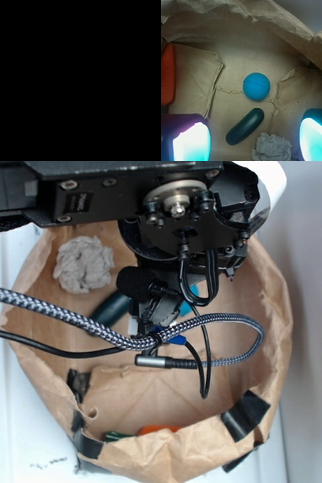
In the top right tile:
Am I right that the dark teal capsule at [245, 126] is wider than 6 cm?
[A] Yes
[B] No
B
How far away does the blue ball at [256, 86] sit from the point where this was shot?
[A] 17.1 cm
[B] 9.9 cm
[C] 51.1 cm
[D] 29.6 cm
A
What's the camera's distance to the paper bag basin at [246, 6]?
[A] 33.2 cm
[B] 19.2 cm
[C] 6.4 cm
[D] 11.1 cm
D
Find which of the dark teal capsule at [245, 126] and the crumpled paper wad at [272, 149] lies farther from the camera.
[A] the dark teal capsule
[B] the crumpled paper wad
A
